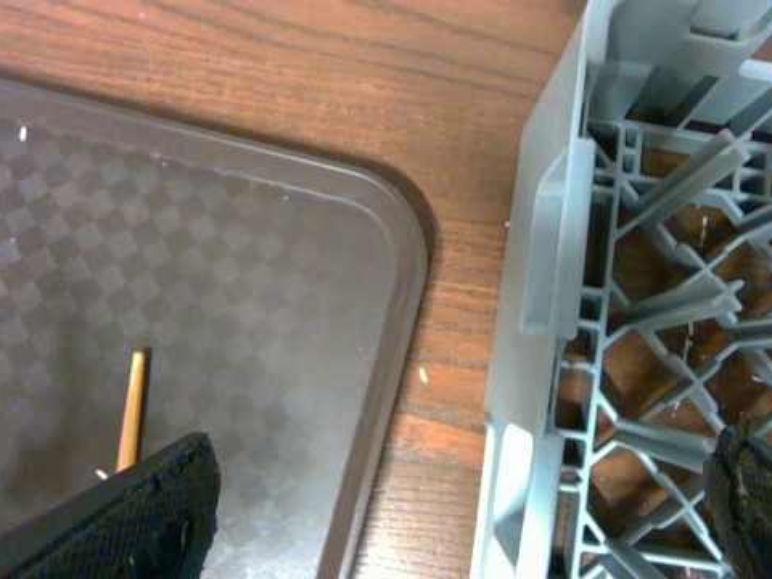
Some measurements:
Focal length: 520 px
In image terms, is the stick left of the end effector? Yep.
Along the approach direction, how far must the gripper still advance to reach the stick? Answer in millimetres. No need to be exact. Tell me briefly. Around 133 millimeters to go.
